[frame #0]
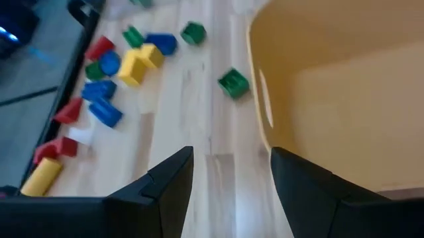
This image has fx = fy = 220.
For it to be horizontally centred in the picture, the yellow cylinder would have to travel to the right.
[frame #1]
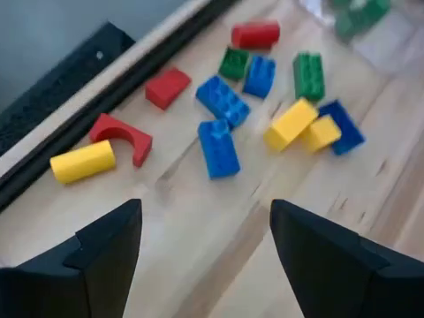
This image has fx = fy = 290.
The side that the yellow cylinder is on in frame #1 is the left.
